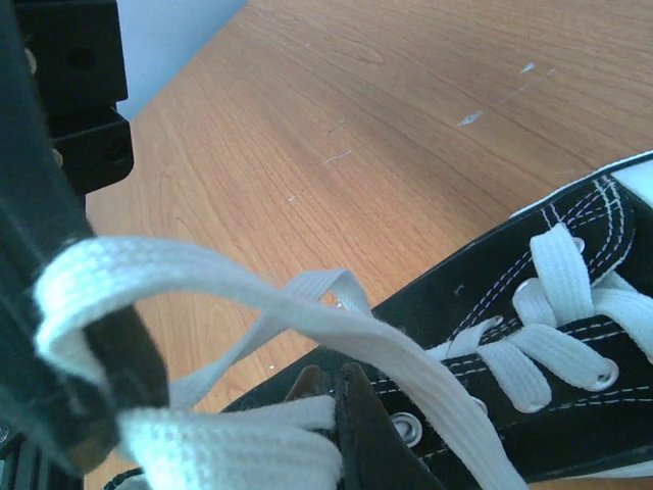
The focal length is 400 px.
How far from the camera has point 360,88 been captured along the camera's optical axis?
28.6 centimetres

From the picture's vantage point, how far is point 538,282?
0.11 m

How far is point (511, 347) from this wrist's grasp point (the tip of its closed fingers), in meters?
0.05

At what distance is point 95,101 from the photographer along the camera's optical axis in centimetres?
10.7

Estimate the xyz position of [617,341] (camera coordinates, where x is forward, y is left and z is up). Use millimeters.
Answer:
(95, -70, -23)

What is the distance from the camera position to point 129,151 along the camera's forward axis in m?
0.12

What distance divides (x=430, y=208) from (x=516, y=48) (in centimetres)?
10.8

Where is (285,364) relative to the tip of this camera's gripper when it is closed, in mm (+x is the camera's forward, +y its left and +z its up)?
(112, 23, -29)

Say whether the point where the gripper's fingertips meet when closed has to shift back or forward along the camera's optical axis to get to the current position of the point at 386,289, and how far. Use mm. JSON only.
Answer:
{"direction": "forward", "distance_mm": 100}

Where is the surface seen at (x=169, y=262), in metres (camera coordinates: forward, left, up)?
(0.045, 0.018, -0.002)

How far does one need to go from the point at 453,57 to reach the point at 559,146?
0.335 feet

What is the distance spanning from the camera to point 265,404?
16.0 cm

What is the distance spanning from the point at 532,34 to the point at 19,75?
0.815ft

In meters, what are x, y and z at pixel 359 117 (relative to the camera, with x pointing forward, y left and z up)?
(0.271, -0.022, 0.086)

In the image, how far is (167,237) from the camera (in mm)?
335

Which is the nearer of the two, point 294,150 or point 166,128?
point 294,150

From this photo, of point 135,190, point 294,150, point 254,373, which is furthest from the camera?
point 135,190

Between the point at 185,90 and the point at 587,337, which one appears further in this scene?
the point at 185,90

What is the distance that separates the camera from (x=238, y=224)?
0.951 feet

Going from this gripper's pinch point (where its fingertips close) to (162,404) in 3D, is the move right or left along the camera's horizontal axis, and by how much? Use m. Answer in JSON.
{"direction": "left", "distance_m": 0.020}

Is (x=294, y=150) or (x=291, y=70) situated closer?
(x=294, y=150)

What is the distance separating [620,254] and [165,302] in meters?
0.28

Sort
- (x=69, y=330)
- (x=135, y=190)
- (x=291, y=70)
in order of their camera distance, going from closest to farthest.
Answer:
1. (x=69, y=330)
2. (x=291, y=70)
3. (x=135, y=190)

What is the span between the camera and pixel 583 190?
0.13 metres

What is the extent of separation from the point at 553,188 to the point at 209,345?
205 mm

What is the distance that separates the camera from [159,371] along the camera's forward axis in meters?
0.05

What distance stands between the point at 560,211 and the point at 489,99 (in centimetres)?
10.8
